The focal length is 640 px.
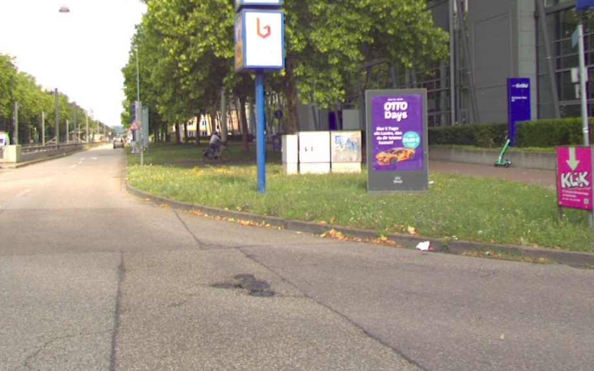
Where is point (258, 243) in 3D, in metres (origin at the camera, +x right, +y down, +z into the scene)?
(-0.60, 0.88, 9.98)

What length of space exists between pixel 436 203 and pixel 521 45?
34.8 metres

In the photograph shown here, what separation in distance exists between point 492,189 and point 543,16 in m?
33.5

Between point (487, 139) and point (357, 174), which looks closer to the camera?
point (487, 139)

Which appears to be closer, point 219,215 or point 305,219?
point 305,219

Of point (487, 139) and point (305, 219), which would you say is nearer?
point (305, 219)

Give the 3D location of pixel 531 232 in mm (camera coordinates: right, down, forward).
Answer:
(3187, 619, 9010)

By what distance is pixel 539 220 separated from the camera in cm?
1062

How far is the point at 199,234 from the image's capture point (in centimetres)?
1092

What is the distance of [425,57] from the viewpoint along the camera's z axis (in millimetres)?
26010

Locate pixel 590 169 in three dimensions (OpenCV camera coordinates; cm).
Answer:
(1003, -57, 2253)

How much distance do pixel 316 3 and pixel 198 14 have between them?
11442 mm

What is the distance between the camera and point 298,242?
34.2ft

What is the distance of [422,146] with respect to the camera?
35.5m

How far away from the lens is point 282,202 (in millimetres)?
12967

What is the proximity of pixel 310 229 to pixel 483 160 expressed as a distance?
4915 millimetres

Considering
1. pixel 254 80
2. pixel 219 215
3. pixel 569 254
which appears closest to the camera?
pixel 569 254

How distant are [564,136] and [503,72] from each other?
23618mm

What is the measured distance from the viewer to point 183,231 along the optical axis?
37.0ft

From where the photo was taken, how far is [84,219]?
13.1 m

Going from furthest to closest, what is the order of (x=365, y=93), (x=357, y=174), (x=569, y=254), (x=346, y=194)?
(x=365, y=93) > (x=357, y=174) > (x=346, y=194) > (x=569, y=254)

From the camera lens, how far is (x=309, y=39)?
13328 mm

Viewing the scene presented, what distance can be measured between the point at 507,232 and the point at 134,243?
548 centimetres
